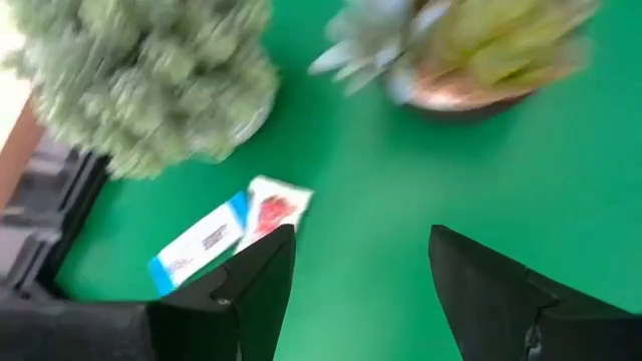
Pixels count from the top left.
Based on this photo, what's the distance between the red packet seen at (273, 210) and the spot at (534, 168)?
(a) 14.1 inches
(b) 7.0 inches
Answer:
b
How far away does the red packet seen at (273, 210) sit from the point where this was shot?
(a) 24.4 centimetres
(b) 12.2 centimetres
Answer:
a
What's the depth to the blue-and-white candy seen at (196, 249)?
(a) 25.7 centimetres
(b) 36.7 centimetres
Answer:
a
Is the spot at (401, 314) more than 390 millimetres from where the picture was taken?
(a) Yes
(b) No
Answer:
b
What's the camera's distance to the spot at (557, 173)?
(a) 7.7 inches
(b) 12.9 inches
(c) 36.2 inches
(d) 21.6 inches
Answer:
a
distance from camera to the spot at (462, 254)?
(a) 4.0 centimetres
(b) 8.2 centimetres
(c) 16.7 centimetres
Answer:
b
